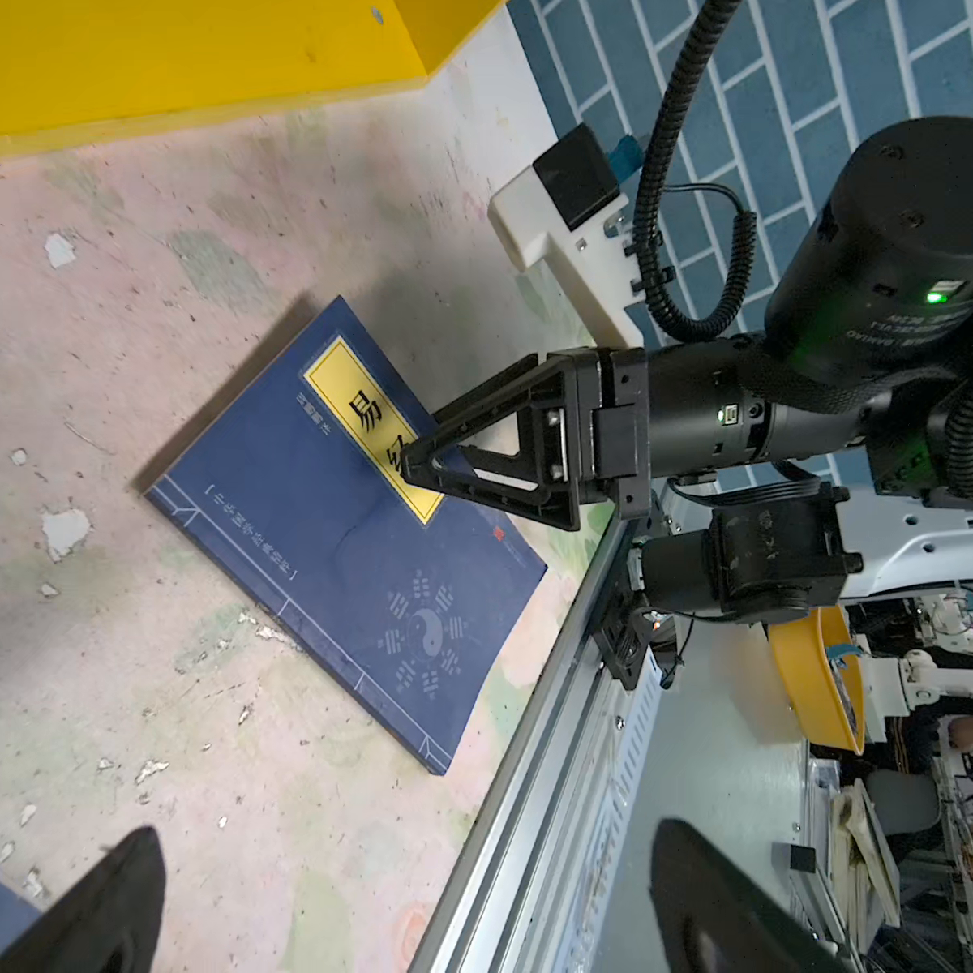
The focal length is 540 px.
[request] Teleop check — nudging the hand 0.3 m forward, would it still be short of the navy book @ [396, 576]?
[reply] no
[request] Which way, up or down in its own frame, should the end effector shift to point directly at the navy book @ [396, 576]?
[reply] down
